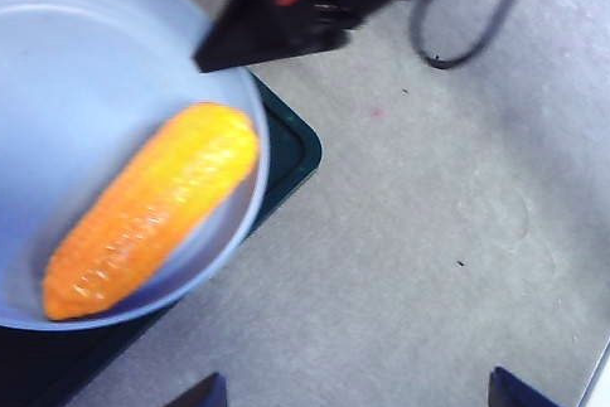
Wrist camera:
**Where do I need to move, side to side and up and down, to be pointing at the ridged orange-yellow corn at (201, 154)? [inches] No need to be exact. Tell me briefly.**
Correction is 3 inches to the left and 1 inch up.

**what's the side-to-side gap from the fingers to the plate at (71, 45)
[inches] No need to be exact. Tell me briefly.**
From here, 6 inches to the left.

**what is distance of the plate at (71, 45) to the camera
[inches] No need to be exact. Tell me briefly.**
Roughly 12 inches.

